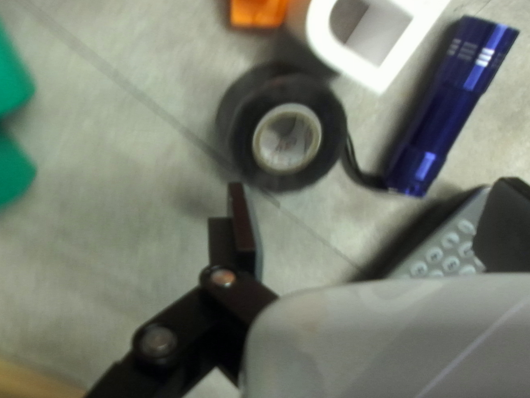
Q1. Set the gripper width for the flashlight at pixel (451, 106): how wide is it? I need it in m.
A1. About 0.024 m across.

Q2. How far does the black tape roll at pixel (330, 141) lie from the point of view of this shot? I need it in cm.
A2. I'd estimate 19.6 cm.

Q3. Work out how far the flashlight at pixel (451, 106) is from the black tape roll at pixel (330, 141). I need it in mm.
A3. About 63 mm apart.

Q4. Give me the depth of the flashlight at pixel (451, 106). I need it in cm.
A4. That's 20.3 cm.

